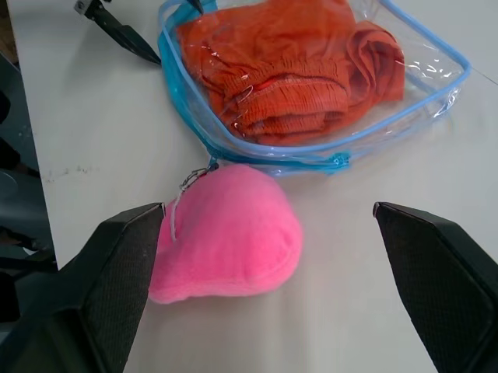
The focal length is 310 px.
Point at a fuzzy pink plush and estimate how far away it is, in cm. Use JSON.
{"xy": [237, 246], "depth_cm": 14.7}
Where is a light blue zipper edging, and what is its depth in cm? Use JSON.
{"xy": [254, 149], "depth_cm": 19.7}
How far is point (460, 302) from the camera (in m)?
0.063
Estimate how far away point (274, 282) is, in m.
0.145
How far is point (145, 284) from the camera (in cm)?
8.3
